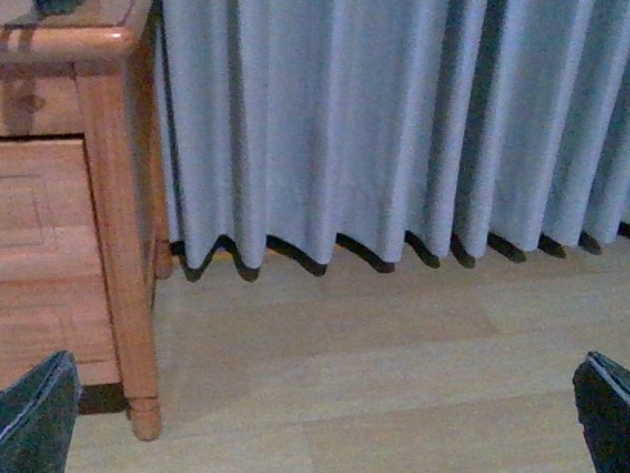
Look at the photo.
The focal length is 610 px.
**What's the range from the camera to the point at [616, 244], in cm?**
Roughly 119.0 cm.

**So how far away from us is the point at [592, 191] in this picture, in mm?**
Roughly 1120 mm.

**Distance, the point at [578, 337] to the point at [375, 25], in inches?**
Roughly 22.2 in.

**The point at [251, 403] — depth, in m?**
Roughly 0.835 m.

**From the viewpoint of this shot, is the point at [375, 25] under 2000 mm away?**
Yes.

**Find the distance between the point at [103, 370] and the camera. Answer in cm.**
Roughly 65.6 cm.

